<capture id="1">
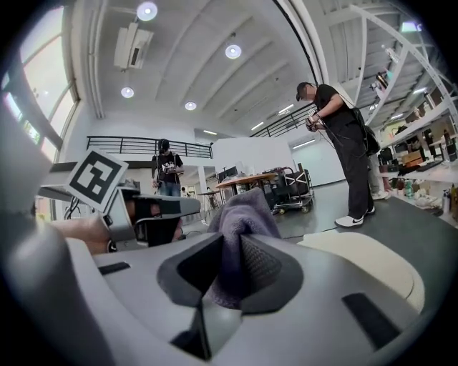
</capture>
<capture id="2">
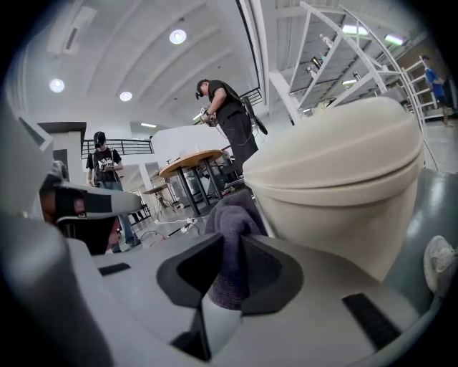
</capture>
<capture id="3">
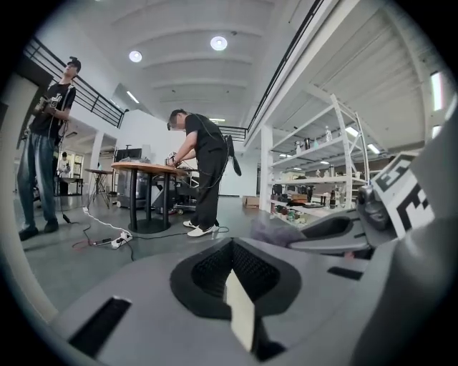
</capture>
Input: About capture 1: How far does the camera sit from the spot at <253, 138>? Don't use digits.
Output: four hundred two centimetres
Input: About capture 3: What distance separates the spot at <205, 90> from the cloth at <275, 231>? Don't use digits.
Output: six hundred seventy-six centimetres
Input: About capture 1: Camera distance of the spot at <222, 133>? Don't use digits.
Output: seven hundred fifteen centimetres
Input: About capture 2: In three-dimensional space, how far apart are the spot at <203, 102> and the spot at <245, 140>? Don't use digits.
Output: seven hundred twenty-eight centimetres
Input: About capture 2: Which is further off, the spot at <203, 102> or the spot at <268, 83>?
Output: the spot at <203, 102>
